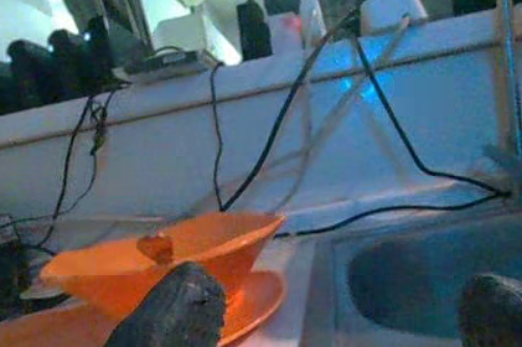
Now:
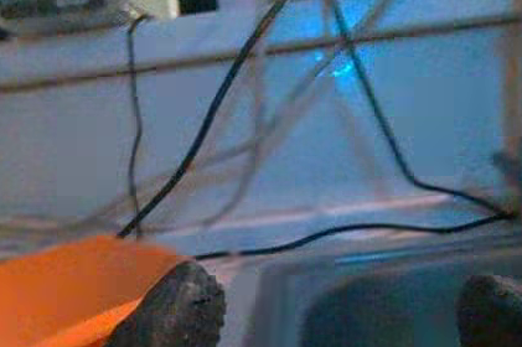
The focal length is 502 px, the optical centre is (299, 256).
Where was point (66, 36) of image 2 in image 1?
[167, 81]
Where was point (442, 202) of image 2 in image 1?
[451, 186]
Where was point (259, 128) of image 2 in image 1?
[308, 138]
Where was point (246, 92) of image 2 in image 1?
[297, 112]
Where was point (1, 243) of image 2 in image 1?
[121, 234]
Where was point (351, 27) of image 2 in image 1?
[373, 60]
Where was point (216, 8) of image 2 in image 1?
[271, 52]
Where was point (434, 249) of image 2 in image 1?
[447, 219]
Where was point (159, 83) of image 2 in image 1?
[234, 110]
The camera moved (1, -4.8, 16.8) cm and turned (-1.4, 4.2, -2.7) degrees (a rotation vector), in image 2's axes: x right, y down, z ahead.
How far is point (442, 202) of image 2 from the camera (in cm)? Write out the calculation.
In image 1: (451, 186)
Lens distortion: small
Without the rotation = (451, 186) rotated by (1.4, -4.2, 2.7) degrees = (415, 181)
Parallax in x = 415 − 442 = -27 px
Pixels from centre = 415 − 299 = 116 px
Depth = (focal length × move right − pixels from centre × move ahead) ÷ parallax = (502 × 1 − 116 × 16.8) ÷ (-27) = (502 − 1948.8) ÷ (-27) = -1446.8 ÷ (-27) = 53.6 cm
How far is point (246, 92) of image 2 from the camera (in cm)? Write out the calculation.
In image 1: (297, 112)
Lens distortion: small
Without the rotation = (297, 112) rotated by (1.4, -4.2, 2.7) degrees = (267, 97)
Parallax in x = 267 − 246 = 21 px
Pixels from centre = 267 − 299 = -32 px
Depth = (focal length × move right − pixels from centre × move ahead) ÷ parallax = (502 × 1 − (-32) × 16.8) ÷ 21 = (502 − (-537.6)) ÷ 21 = 1039.6 ÷ 21 = 49.5 cm
